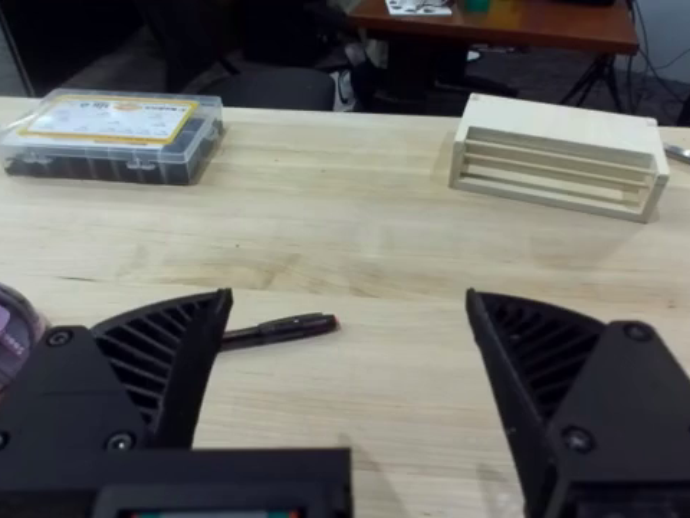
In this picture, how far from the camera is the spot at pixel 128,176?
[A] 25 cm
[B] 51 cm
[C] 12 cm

B

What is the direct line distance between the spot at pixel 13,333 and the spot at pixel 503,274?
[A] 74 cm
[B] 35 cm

B

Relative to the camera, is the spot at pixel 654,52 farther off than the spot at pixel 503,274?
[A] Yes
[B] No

A

